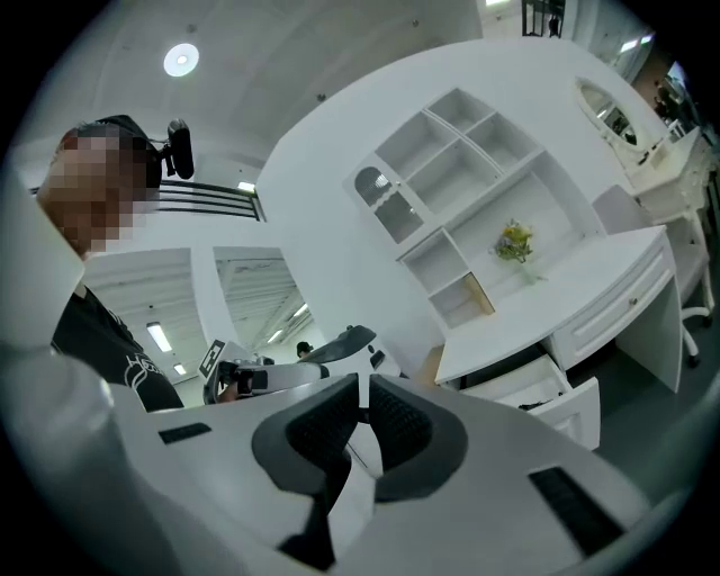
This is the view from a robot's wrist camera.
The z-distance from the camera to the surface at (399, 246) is 91 centimetres.
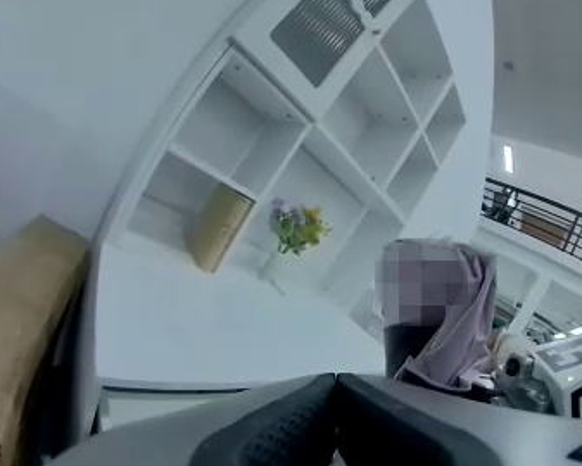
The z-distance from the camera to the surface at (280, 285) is 105 centimetres.
